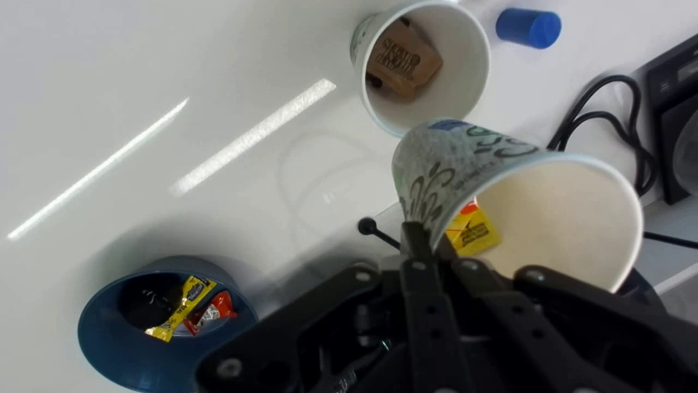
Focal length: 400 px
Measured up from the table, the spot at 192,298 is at 16 millimeters.
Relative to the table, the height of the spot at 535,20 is 56 millimeters.
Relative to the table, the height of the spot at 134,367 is 52 millimeters.
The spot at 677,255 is 48 millimeters above the table.
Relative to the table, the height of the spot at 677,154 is 23 millimeters.
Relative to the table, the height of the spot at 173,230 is 0 millimeters.
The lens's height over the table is 390 millimeters.
